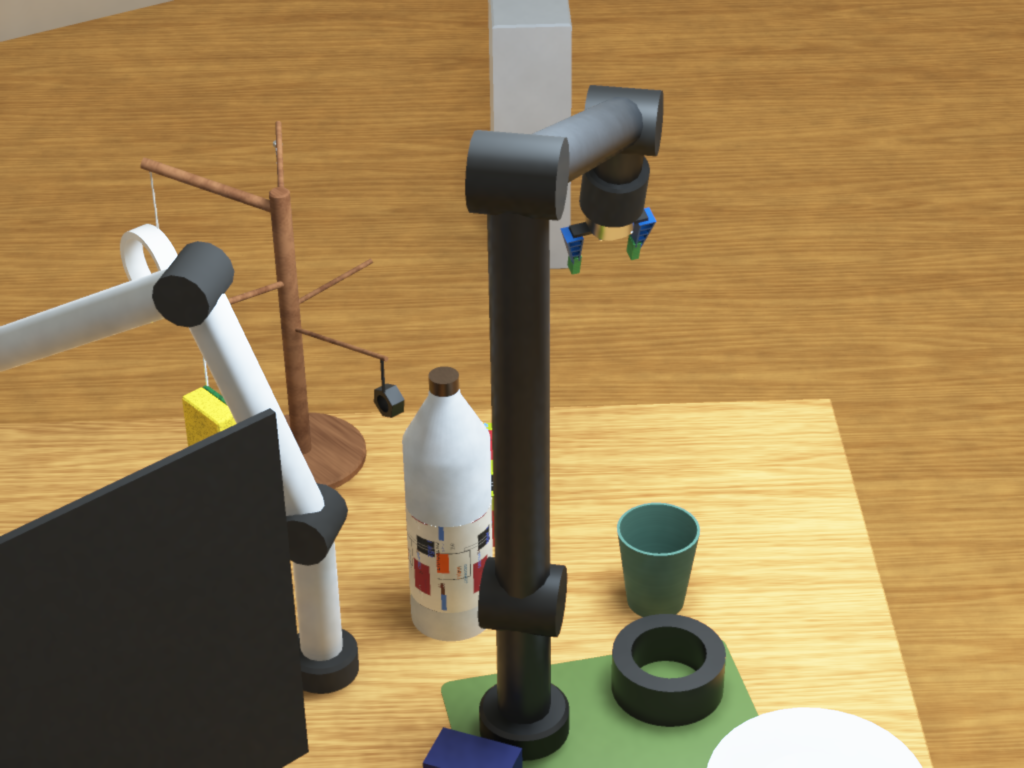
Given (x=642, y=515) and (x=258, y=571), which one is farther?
(x=642, y=515)

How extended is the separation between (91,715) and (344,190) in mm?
2703

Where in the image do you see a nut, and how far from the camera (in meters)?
(389, 401), 2.190 meters

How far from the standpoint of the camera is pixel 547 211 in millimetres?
1637

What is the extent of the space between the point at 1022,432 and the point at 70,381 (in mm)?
1701

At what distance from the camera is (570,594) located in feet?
7.212

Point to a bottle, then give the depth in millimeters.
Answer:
[447,510], 2037 millimeters

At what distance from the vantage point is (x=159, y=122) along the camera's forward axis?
4.513m

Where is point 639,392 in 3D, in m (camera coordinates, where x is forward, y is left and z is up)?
(3.657, -0.229, -0.015)

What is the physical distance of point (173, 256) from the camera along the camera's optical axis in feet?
7.354

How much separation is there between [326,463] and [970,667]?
119.3cm

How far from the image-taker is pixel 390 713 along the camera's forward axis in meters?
2.054

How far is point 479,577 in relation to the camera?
2.105m

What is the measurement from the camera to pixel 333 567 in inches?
79.22

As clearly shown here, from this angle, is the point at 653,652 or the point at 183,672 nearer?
the point at 183,672

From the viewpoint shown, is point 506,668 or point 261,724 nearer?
point 261,724

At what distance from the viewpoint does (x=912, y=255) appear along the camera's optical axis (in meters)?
4.025

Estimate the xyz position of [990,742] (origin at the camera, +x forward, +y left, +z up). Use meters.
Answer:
(2.942, -0.691, -0.517)

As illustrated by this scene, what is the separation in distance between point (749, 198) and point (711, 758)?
238.4 cm
